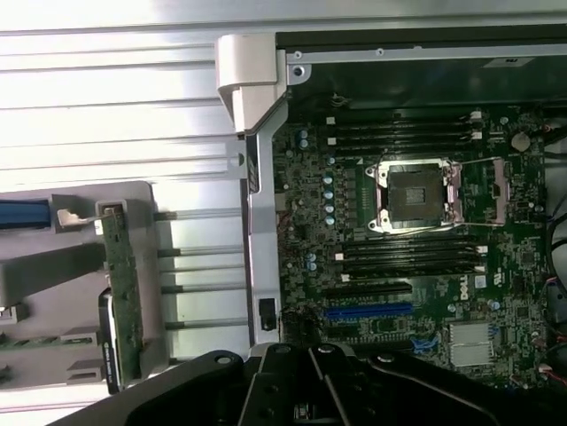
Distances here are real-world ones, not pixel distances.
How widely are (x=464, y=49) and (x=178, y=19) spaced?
0.954 feet

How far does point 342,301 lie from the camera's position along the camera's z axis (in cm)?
36.2

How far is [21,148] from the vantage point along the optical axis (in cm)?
36.8

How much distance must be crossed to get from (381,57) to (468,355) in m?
0.32

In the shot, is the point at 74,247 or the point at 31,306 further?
the point at 31,306

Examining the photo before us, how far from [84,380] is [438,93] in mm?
439

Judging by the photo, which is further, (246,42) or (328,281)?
(328,281)

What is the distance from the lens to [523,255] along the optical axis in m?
0.37

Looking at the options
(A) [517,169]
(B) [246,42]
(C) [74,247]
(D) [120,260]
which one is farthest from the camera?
(A) [517,169]

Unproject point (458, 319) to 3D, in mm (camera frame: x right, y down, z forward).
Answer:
(186, 109, 367)

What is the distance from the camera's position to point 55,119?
36.8 cm

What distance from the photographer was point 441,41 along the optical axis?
0.686ft

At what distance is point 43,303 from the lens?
366 mm

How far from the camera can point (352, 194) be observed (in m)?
0.35

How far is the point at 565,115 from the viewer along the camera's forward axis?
1.233 feet

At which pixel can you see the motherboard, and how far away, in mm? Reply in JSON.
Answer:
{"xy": [400, 265], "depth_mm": 362}

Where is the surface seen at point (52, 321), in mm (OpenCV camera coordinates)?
(-245, 111, 367)

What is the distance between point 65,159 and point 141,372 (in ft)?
0.77
